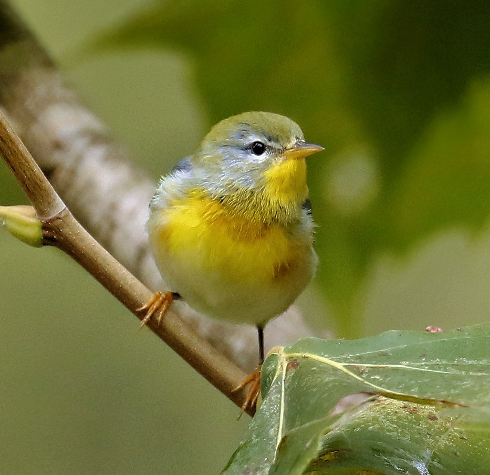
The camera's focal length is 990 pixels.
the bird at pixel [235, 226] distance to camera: 240 mm
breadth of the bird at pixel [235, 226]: 41 mm
